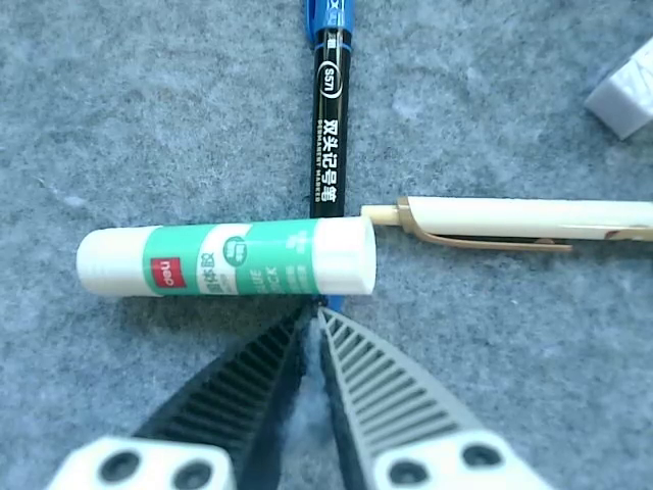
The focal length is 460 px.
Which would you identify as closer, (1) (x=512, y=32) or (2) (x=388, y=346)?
(2) (x=388, y=346)

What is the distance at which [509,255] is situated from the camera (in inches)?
5.30

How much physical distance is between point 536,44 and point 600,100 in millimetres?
25

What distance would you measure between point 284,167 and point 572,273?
0.296ft

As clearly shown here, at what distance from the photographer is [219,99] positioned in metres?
0.148

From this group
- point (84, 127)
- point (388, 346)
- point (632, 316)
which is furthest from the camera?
point (84, 127)

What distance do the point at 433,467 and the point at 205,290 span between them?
74mm

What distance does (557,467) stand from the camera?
0.421 feet

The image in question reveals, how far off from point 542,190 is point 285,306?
83 mm

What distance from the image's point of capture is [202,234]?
123 millimetres

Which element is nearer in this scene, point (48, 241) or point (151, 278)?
point (151, 278)

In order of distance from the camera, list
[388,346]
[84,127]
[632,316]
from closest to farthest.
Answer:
[388,346] < [632,316] < [84,127]

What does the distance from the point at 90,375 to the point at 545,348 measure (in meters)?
0.136

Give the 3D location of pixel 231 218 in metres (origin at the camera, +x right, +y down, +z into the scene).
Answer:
(-0.029, -0.008, 0.144)

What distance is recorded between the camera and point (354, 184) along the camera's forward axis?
141 mm

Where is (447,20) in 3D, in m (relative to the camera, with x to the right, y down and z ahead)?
(0.038, -0.069, 0.143)

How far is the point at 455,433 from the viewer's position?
0.081 m

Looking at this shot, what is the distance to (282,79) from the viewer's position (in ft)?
0.480

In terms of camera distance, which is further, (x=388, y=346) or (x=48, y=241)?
(x=48, y=241)

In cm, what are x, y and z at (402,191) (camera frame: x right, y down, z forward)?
(2.4, -1.6, 13.9)

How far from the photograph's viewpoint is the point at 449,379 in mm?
133

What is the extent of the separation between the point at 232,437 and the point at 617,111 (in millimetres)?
132

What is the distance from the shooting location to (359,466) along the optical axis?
0.079 meters
